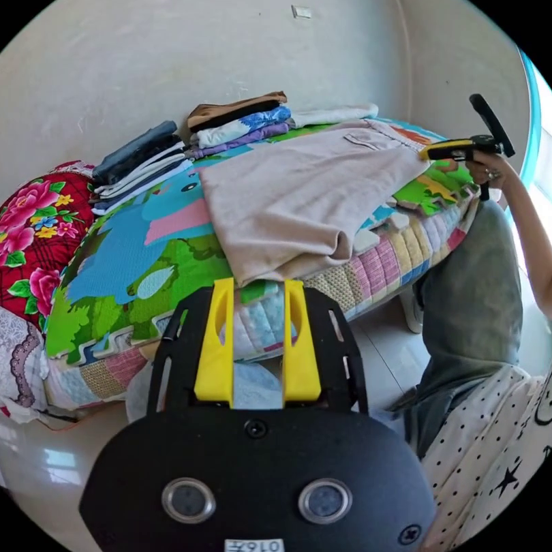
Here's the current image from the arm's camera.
Say the depth of the surface at [278, 113].
[a] 53.0cm [b] 176.9cm [c] 96.8cm
a

If I'm looking through this camera, how far away is the surface at [404, 189]?
[a] 26.7cm [b] 12.4cm [c] 122.7cm [d] 57.2cm
a

What is the depth value of the surface at [135, 239]?
[a] 86.2cm [b] 18.2cm [c] 51.4cm [d] 30.6cm
d

